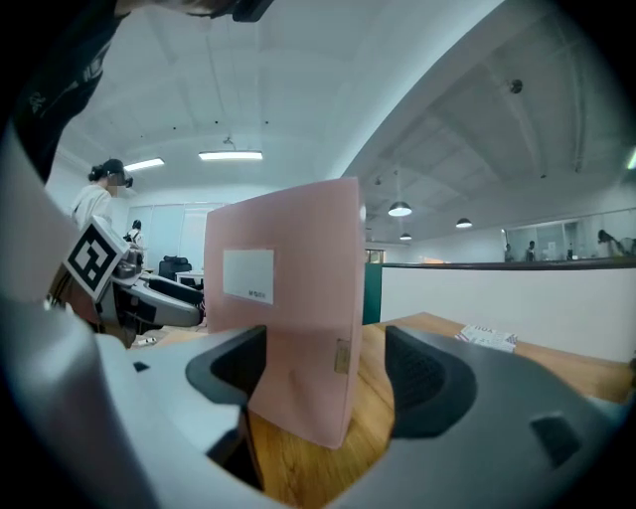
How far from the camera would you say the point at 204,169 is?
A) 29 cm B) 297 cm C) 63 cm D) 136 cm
B) 297 cm
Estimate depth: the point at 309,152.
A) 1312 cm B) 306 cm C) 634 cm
B) 306 cm
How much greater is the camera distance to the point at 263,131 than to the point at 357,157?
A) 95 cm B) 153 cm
A) 95 cm
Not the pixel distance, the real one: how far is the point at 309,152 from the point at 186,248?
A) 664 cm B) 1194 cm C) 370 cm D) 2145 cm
C) 370 cm
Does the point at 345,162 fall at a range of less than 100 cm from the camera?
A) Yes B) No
B) No
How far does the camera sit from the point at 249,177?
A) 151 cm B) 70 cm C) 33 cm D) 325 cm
D) 325 cm
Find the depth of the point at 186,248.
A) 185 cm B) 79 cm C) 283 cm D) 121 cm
C) 283 cm
